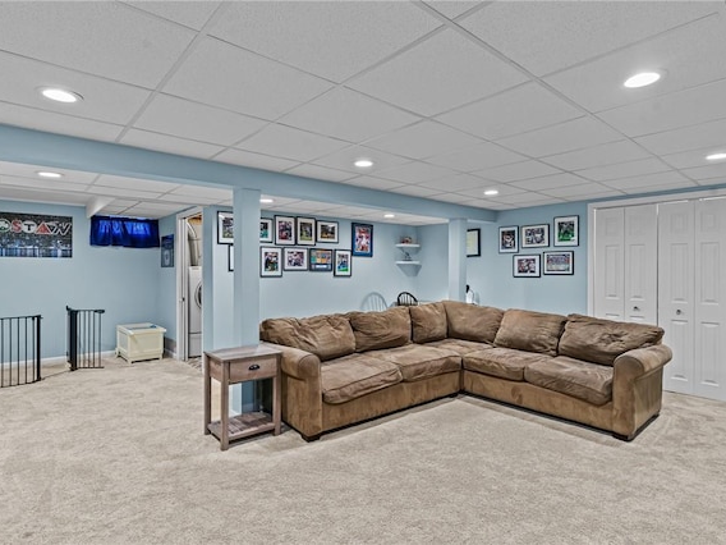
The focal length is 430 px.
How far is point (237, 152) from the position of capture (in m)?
3.34

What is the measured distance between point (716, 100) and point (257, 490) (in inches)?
134

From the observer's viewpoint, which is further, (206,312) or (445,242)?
(445,242)

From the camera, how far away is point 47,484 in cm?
271

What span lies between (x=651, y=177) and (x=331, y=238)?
4322 mm

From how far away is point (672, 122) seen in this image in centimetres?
265

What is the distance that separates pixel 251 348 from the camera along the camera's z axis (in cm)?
371

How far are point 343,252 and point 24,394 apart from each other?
4.48 meters

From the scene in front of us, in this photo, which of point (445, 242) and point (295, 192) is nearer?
point (295, 192)

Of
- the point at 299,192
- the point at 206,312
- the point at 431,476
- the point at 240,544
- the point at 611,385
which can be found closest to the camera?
the point at 240,544

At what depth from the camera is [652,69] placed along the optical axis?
76.7 inches

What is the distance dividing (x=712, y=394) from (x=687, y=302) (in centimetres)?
98

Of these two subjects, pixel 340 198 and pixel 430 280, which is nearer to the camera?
pixel 340 198

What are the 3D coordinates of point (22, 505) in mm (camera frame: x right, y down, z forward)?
(-1938, 1327, 2455)

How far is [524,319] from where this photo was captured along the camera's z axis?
16.0 ft

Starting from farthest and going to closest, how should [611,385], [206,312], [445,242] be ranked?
[445,242] > [206,312] > [611,385]

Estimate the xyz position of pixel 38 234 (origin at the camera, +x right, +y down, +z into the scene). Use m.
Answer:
(-4.63, -0.54, 6.17)

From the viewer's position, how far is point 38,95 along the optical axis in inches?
87.5

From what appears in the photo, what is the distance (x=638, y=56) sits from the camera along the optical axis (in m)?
1.83

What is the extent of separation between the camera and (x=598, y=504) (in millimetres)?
2524

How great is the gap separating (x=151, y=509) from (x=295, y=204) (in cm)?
387

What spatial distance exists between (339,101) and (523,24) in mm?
1029

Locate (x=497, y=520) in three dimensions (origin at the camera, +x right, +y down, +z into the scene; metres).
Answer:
(0.74, 1.35, 2.37)
